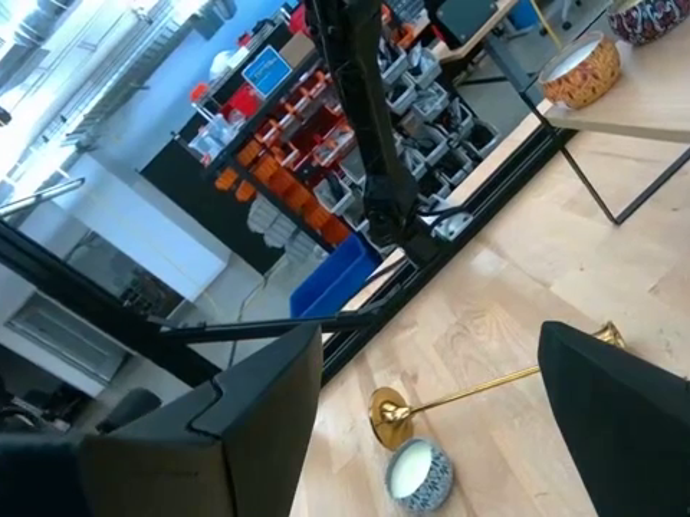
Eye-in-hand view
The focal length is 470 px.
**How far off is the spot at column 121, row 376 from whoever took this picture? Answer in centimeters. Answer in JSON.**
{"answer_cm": 503.8}

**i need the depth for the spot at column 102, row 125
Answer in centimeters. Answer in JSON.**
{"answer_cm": 463.3}

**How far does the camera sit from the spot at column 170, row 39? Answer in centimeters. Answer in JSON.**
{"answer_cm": 441.5}

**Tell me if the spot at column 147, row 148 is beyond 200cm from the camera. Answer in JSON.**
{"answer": true}

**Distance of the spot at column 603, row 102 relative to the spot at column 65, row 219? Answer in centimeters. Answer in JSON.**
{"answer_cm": 542.1}

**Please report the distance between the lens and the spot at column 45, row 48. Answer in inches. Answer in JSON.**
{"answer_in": 150.1}

